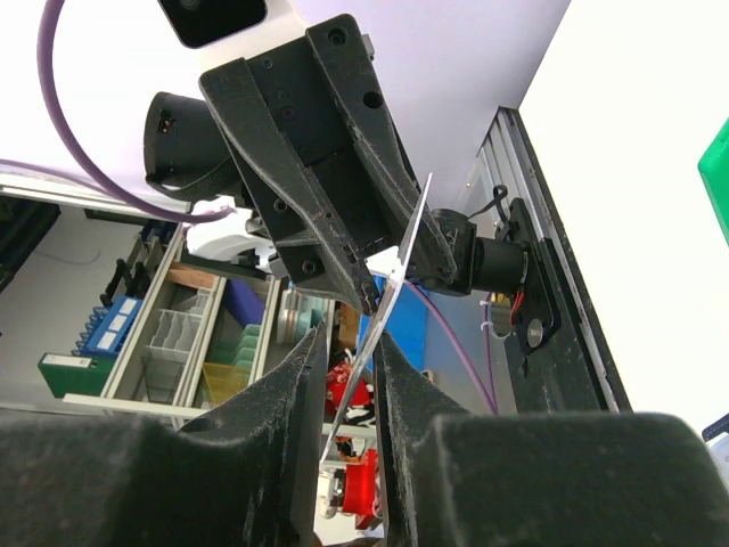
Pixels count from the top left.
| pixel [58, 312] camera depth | 98.4 in |
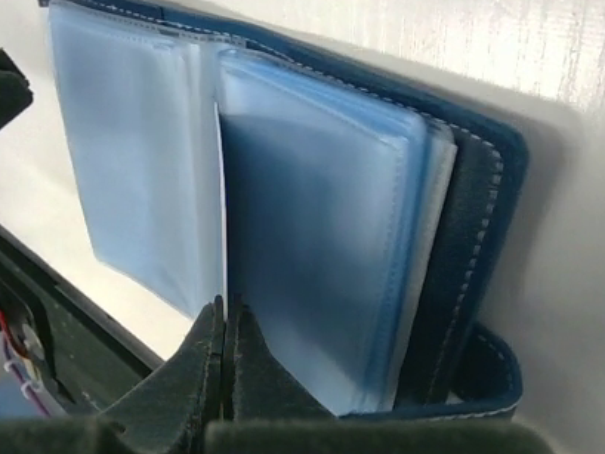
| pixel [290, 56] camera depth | 5.2 in |
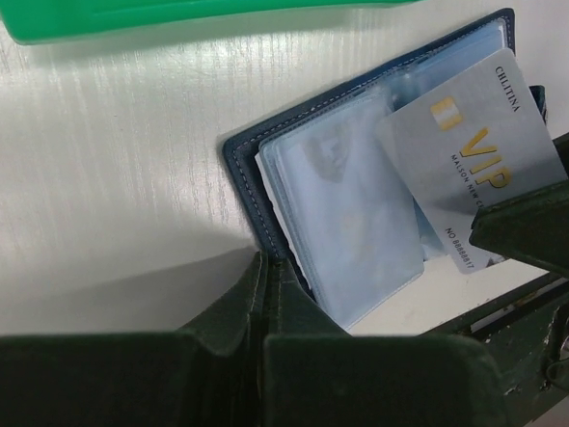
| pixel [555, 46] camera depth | 8.5 in |
